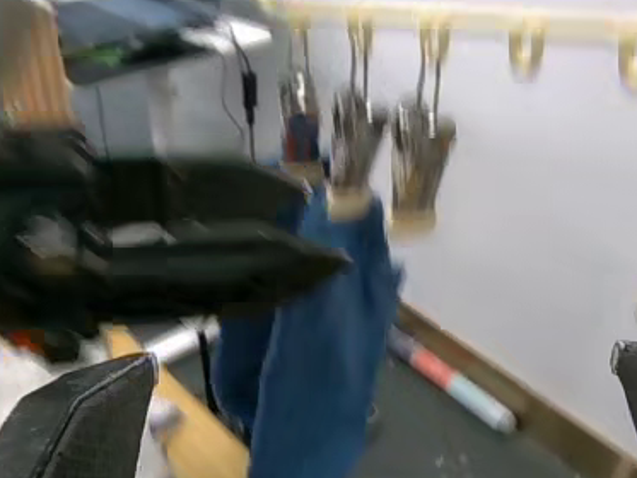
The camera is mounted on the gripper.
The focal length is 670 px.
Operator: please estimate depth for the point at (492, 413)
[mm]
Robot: 1147
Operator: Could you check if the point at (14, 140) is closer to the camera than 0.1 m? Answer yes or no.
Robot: no
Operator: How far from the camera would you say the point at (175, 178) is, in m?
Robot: 0.206
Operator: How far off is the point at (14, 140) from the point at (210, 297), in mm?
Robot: 66
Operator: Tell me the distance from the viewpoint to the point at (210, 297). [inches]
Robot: 7.2
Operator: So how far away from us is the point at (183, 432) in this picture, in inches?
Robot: 15.9
